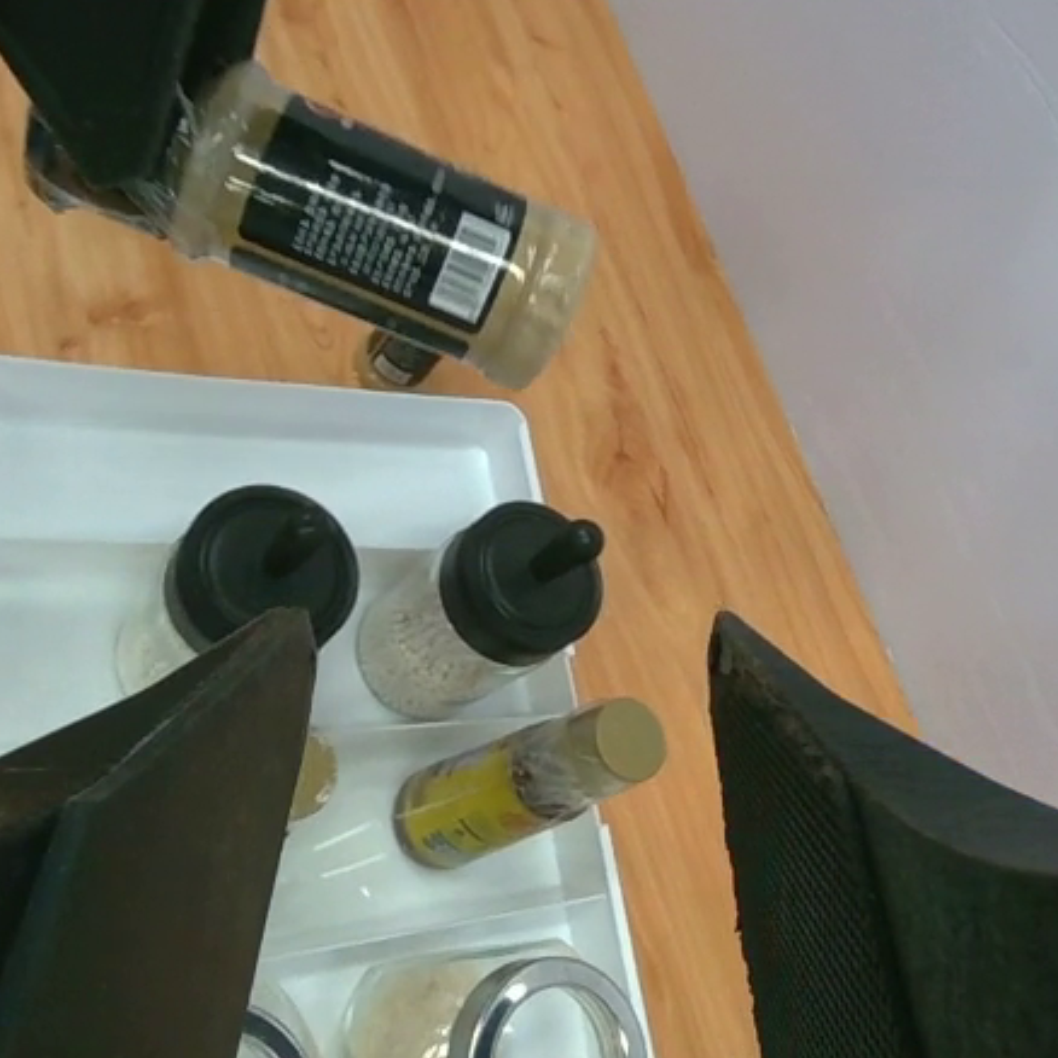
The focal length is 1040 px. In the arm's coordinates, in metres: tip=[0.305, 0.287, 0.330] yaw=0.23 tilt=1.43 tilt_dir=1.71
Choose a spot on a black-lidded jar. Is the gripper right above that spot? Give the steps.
Black-lidded jar: at (262, 554)
Where the gripper would land: (68, 923)
Offset right in the image ~ 0.017 m
Offset up in the image ~ 0.104 m
Image right, in the arm's axes = (cos(yaw), sin(yaw)) = (cos(0.23), sin(0.23)) = (0.974, 0.228)
Image up, in the arm's axes = (-sin(yaw), cos(yaw)) = (-0.228, 0.974)
Move = offset right * image right + offset up * image up = 0.017 * (0.974, 0.228) + 0.104 * (-0.228, 0.974) = (-0.007, 0.105) m
New position = tip + move = (0.305, 0.287) + (-0.007, 0.105) = (0.298, 0.392) m
Distance to move = sqrt((-0.007)**2 + 0.105**2) = 0.105 m
Lined up (within 0.02 m)? 0.105 >= 0.02, so no
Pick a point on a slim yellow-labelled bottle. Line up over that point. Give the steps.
Slim yellow-labelled bottle: at (510, 788)
Where the gripper would land: (68, 923)
Offset right in the image ~ 0.123 m
Offset up in the image ~ 0.043 m
Image right, in the arm's axes = (cos(yaw), sin(yaw)) = (cos(0.23), sin(0.23)) = (0.974, 0.228)
Image up, in the arm's axes = (-sin(yaw), cos(yaw)) = (-0.228, 0.974)
Move = offset right * image right + offset up * image up = 0.123 * (0.974, 0.228) + 0.043 * (-0.228, 0.974) = (0.110, 0.070) m
New position = tip + move = (0.305, 0.287) + (0.110, 0.070) = (0.415, 0.357) m
Distance to move = sqrt(0.110**2 + 0.070**2) = 0.130 m
Lined up already (within 0.02 m)? 0.130 >= 0.02, so no
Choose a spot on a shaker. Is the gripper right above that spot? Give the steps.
Shaker: at (489, 607)
Where the gripper would land: (68, 923)
Offset right in the image ~ 0.105 m
Offset up in the image ~ 0.107 m
Image right, in the arm's axes = (cos(yaw), sin(yaw)) = (cos(0.23), sin(0.23)) = (0.974, 0.228)
Image up, in the arm's axes = (-sin(yaw), cos(yaw)) = (-0.228, 0.974)
Move = offset right * image right + offset up * image up = 0.105 * (0.974, 0.228) + 0.107 * (-0.228, 0.974) = (0.078, 0.128) m
New position = tip + move = (0.305, 0.287) + (0.078, 0.128) = (0.383, 0.415) m
Distance to move = sqrt(0.078**2 + 0.128**2) = 0.150 m
Lined up (within 0.02 m)? 0.150 >= 0.02, so no
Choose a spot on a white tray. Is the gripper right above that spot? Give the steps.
White tray: at (78, 455)
Where the gripper would land: (68, 923)
Offset right in the image ~ -0.038 m
Offset up in the image ~ 0.187 m
Image right, in the arm's axes = (cos(yaw), sin(yaw)) = (cos(0.23), sin(0.23)) = (0.974, 0.228)
Image up, in the arm's axes = (-sin(yaw), cos(yaw)) = (-0.228, 0.974)
Move = offset right * image right + offset up * image up = -0.038 * (0.974, 0.228) + 0.187 * (-0.228, 0.974) = (-0.080, 0.173) m
New position = tip + move = (0.305, 0.287) + (-0.080, 0.173) = (0.225, 0.460) m
Distance to move = sqrt((-0.080)**2 + 0.173**2) = 0.191 m
Lined up (within 0.02 m)? 0.191 >= 0.02, so no
